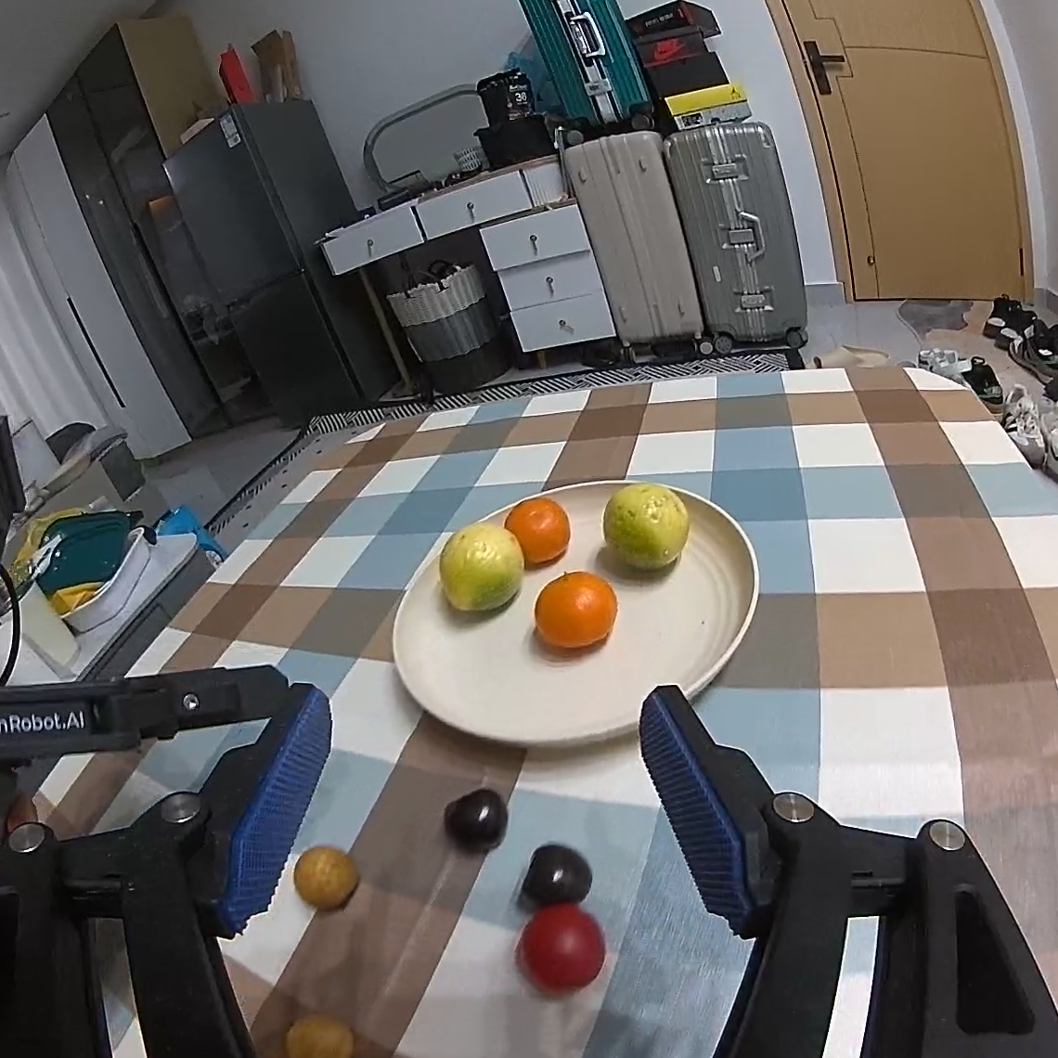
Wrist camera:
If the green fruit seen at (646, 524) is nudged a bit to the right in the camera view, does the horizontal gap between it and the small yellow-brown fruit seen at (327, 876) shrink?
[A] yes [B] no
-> B
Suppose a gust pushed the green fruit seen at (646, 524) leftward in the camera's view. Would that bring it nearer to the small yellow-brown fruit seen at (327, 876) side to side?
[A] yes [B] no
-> A
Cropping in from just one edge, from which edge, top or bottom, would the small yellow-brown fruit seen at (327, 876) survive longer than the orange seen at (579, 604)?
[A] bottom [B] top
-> B
